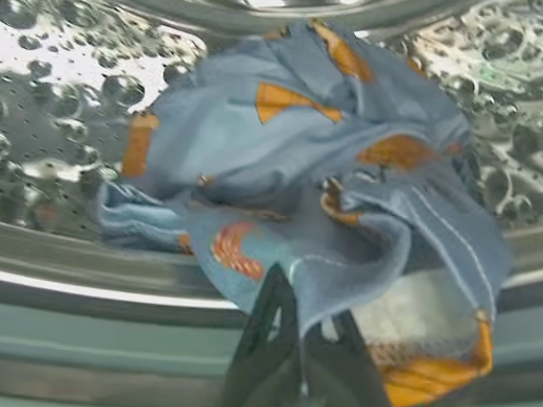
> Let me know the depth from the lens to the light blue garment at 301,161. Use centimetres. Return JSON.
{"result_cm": 18.2}
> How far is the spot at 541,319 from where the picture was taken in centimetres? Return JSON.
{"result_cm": 13.0}
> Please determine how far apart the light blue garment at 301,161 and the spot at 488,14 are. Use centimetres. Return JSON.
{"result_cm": 20.3}
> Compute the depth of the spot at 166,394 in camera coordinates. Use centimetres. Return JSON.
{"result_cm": 14.7}
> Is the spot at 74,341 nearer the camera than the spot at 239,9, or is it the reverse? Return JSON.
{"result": "spot at 74,341"}
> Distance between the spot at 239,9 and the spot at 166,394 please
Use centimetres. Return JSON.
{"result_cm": 28.9}
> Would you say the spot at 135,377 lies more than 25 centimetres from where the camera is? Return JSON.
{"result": false}
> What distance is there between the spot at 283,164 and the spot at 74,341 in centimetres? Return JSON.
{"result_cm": 8.9}
